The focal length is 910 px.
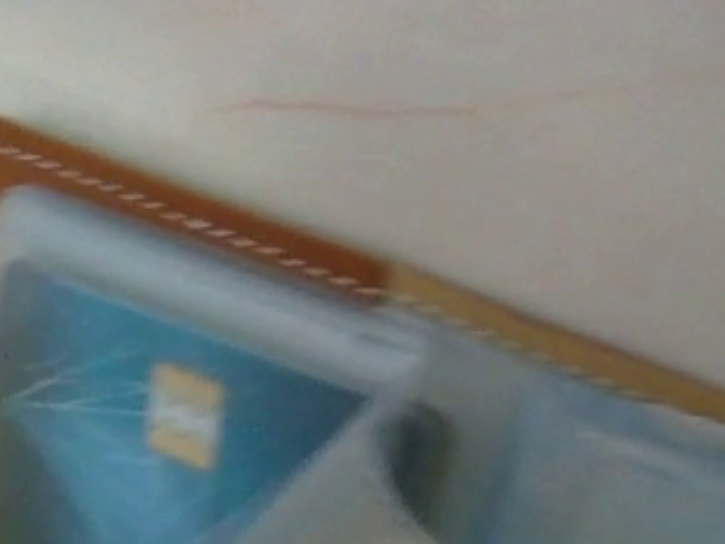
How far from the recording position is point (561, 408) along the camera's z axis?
0.086 m

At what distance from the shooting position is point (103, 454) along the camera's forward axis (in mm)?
101

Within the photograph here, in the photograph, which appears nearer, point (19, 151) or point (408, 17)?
point (408, 17)

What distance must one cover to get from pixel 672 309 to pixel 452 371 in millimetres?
21

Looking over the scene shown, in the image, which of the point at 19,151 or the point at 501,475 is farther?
the point at 19,151

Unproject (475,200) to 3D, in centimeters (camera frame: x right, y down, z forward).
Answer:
(1.1, -0.7, 8.8)

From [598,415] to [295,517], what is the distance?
0.032 metres

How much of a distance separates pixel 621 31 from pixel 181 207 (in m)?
0.048

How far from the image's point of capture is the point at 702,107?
78 mm

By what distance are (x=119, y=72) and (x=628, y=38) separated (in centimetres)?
5.6

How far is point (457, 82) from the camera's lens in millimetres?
87

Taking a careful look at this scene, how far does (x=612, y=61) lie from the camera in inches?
3.16

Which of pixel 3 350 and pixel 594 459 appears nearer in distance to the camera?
pixel 594 459

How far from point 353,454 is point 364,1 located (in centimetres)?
4.3

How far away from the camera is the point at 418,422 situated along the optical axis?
9.0cm

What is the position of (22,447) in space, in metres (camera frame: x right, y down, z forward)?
(-0.041, 0.021, 0.107)

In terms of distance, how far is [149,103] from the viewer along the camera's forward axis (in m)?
0.104

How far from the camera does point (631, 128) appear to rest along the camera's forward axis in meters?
0.081

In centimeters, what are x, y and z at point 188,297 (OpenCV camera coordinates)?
(-1.8, 0.3, 9.4)

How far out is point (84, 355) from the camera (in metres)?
0.099

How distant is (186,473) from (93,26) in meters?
0.051
